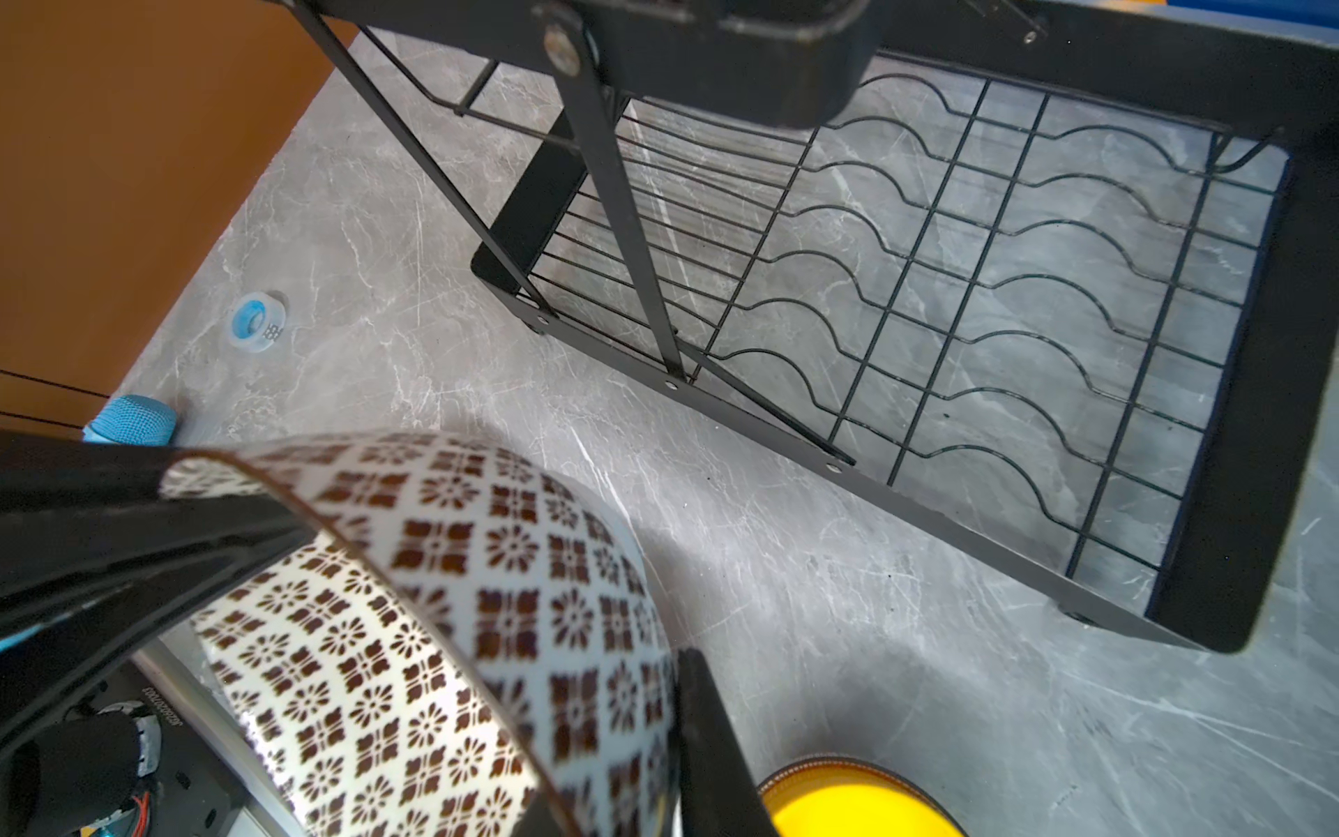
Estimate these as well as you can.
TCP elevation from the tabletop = 8.1 inches
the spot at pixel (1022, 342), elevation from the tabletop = 0.6 inches
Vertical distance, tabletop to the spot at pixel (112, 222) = 2.2 inches
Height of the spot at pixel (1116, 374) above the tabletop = 0.7 inches
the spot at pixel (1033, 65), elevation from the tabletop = 1.4 inches
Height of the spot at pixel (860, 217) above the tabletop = 0.6 inches
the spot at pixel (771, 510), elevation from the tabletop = 0.0 inches
